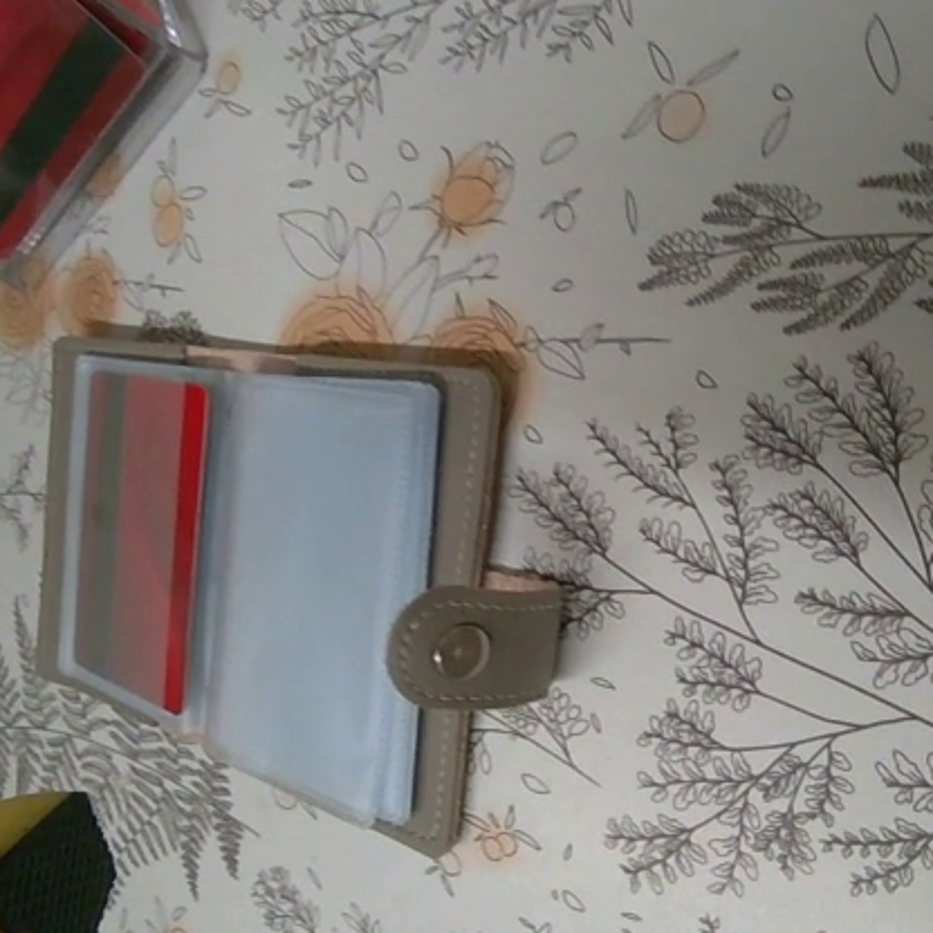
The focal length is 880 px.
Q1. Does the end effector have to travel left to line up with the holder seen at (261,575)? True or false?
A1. true

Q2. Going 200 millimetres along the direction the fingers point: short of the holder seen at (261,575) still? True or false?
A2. false

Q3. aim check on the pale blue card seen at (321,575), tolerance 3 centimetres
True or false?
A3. false

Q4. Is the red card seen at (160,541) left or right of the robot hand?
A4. left

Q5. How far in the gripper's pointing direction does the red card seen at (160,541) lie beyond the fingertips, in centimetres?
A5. approx. 13.2 centimetres

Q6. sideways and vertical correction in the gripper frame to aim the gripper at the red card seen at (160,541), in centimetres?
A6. left by 9.5 centimetres, then down by 3.6 centimetres

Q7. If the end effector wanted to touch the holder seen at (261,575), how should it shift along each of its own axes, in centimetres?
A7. left by 6.2 centimetres, then down by 3.2 centimetres, then forward by 10.8 centimetres

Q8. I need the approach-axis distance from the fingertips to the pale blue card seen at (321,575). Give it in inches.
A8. approx. 3.8 inches

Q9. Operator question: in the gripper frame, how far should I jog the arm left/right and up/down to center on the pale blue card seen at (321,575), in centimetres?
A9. left by 4.5 centimetres, then down by 2.5 centimetres

